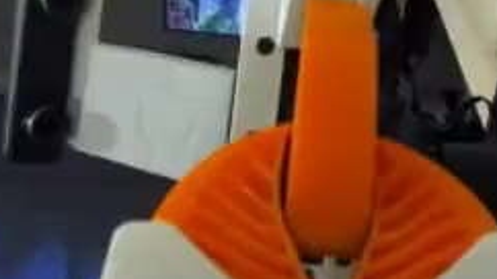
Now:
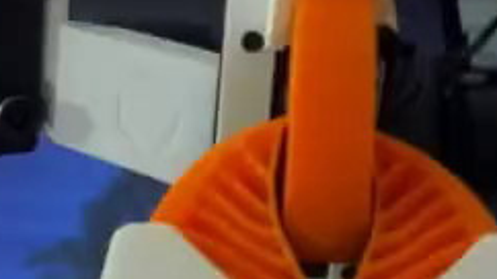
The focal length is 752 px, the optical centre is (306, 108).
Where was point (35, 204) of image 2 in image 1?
out of view
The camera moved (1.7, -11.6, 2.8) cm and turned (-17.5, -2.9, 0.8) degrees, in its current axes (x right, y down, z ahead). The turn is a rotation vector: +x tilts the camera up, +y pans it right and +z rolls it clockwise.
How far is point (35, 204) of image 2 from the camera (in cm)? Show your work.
In image 1: out of view, so can't triangulate
Estimated depth ≈ 245.9 cm
